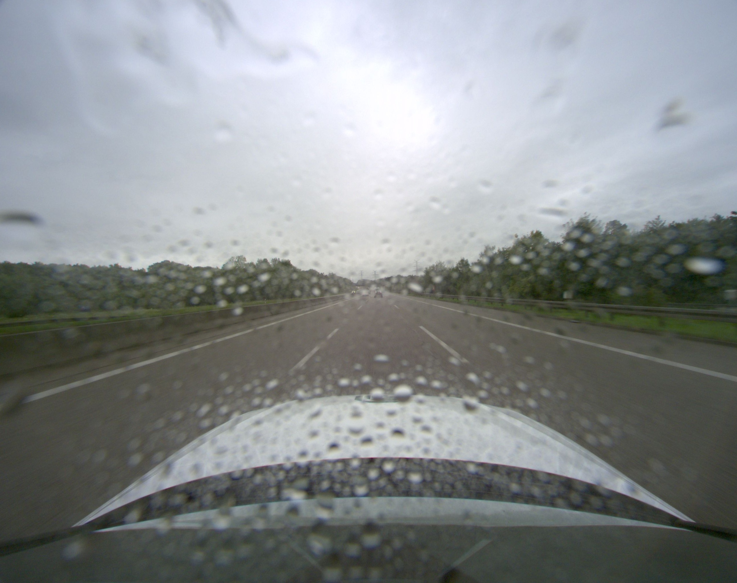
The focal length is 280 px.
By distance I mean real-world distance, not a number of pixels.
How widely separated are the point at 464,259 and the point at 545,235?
21.8 metres

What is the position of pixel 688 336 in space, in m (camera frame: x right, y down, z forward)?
(9.00, 1.32, 7.89)

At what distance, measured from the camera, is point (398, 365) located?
5.58 m

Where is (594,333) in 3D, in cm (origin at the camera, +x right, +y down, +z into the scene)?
(738, 142, 919)

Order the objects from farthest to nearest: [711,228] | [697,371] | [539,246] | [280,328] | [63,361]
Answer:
1. [711,228]
2. [539,246]
3. [280,328]
4. [63,361]
5. [697,371]

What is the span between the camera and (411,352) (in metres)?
6.77

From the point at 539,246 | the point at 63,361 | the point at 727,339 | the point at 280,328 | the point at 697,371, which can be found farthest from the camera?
the point at 539,246

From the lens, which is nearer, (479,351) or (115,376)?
(115,376)

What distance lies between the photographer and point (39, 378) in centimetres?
524

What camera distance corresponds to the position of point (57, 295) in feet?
137

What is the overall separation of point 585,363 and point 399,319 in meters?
9.67

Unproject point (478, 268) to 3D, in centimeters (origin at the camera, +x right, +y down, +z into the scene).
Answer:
(1703, -349, 4486)

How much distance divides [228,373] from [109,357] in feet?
14.0

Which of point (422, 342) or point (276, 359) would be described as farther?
point (422, 342)

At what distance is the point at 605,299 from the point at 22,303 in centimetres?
6788

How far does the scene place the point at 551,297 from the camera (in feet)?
71.0

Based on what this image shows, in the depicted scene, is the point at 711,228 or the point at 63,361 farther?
the point at 711,228

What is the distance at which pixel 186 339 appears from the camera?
9692 mm

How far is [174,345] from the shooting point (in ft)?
27.4

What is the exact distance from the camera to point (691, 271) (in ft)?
137

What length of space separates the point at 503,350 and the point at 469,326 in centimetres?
476

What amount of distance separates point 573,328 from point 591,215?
1648cm

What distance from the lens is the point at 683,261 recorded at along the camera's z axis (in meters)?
41.6
